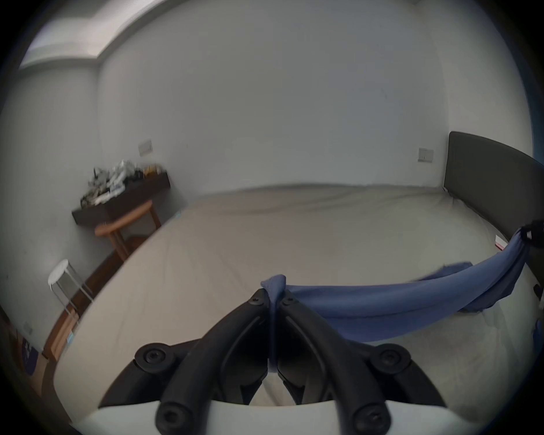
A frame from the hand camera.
From where the picture was taken, pixel (242, 260) is about 51 cm away.
The distance between the lens and pixel (357, 160) is 94 cm.
Measured from the camera, pixel (315, 87) is 76 cm away.
Pixel (319, 93) and pixel (315, 87) sit about 5 cm from each other.
As for pixel (319, 93) and pixel (187, 117), the farther away is pixel (187, 117).
